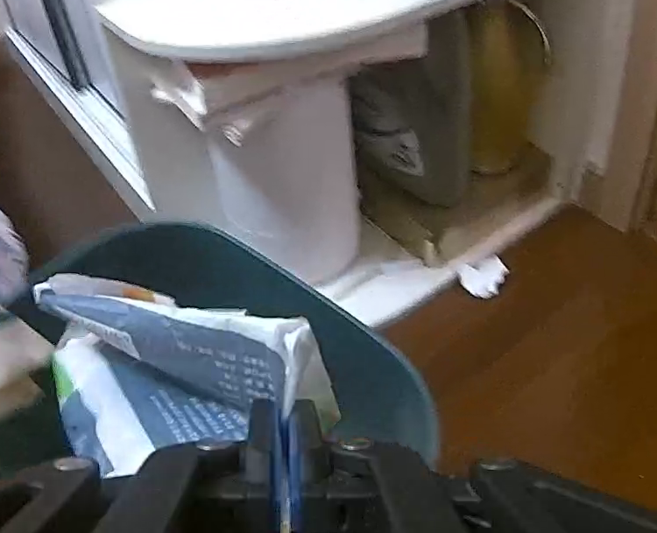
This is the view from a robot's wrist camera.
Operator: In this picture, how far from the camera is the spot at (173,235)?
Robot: 33.9 centimetres from the camera.
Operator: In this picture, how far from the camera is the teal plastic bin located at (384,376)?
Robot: 27.3 centimetres from the camera.
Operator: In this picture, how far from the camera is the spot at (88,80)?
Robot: 116.7 centimetres from the camera.
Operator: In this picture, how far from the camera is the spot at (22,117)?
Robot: 135.4 centimetres from the camera.
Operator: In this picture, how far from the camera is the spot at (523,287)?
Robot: 86.0 centimetres from the camera.
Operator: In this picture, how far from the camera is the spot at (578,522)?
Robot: 7.8 centimetres from the camera.
